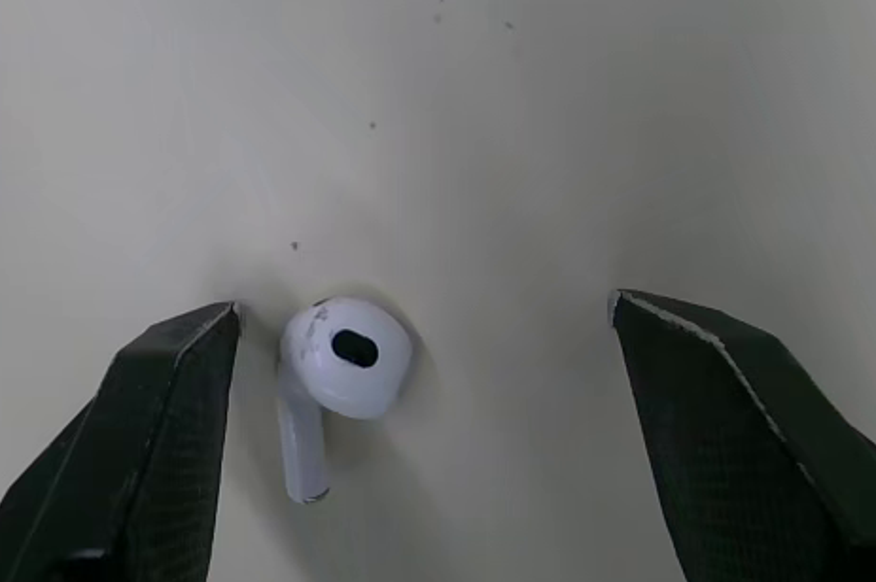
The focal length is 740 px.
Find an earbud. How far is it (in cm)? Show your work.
Position in the image: (347, 354)
Edges: (280, 399), (394, 399)
Apparent size = 394 - 280 = 114 px
Actual size ~ 1.6 cm
Depth = focal length * actual size / apparent size = 740 * 1.6 / 114 = 10.4 cm
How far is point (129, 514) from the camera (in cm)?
6.2
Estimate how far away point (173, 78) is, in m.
0.096
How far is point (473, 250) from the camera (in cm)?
9.9
